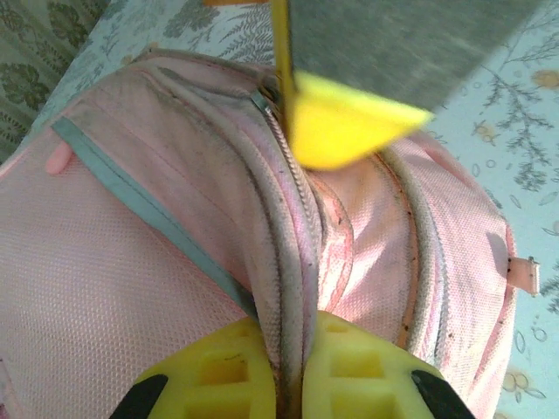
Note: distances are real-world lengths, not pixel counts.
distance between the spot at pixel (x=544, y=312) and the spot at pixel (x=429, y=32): 0.20 meters.
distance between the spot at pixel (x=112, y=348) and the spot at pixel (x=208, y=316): 0.04 meters.
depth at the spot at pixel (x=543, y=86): 0.26 meters.
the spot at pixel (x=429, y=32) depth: 0.07 meters.
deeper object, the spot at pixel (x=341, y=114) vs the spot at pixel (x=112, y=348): The spot at pixel (x=112, y=348).
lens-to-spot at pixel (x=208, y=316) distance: 0.11 meters.
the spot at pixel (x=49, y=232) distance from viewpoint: 0.15 meters.
